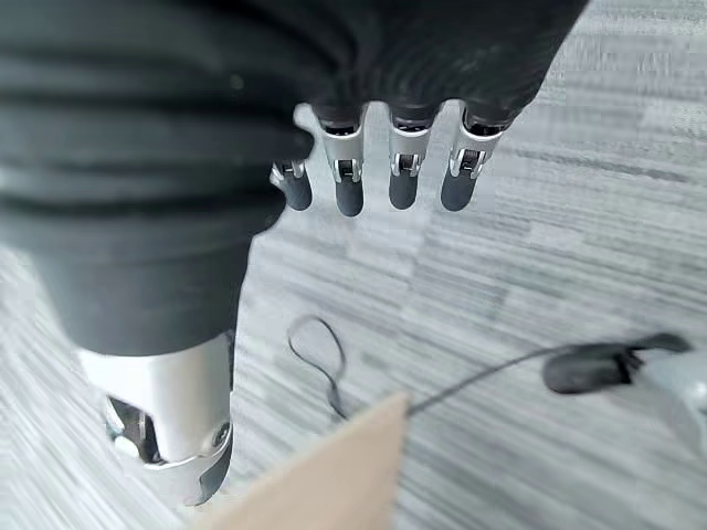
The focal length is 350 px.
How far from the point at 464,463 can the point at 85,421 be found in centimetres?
121.4

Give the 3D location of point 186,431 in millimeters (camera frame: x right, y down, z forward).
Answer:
(-28, 28, 65)

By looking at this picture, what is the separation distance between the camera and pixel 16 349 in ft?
4.673

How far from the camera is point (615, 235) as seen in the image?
1.708 feet

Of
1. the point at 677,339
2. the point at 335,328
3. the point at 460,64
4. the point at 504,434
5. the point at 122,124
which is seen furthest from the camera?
the point at 335,328

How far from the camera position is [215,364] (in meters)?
0.062

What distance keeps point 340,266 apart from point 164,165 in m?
0.701

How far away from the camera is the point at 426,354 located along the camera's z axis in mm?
657

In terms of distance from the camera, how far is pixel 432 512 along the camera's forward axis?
659mm

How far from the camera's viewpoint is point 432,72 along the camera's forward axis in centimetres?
6.3

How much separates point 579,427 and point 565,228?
0.317 metres

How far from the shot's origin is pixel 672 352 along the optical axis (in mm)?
488

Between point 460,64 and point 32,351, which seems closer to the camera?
point 460,64

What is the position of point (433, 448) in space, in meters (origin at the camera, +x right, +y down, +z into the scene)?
(0.181, 0.315, 0.656)

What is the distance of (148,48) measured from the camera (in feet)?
0.119

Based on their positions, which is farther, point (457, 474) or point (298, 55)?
point (457, 474)

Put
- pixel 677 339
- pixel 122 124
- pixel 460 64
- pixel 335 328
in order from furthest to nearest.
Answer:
pixel 335 328, pixel 677 339, pixel 460 64, pixel 122 124

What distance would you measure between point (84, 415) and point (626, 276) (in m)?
1.511

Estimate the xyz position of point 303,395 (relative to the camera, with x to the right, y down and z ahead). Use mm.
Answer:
(-79, 261, 796)

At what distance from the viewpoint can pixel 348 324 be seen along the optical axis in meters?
0.735

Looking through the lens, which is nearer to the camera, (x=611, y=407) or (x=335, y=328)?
(x=611, y=407)

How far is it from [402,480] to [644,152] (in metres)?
0.689

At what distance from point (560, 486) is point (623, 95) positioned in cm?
61.5
